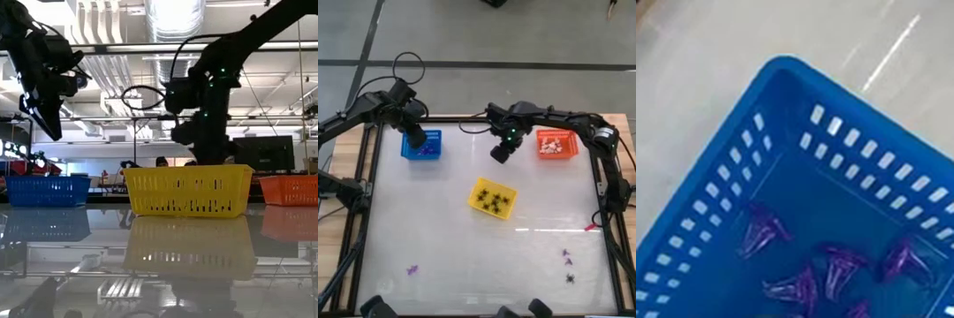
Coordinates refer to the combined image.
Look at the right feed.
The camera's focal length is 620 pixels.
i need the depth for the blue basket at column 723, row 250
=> 23.8cm
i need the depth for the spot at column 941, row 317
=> 23.0cm
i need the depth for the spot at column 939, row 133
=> 25.8cm
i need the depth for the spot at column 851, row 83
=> 26.1cm
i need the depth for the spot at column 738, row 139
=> 20.4cm
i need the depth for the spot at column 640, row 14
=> 26.3cm
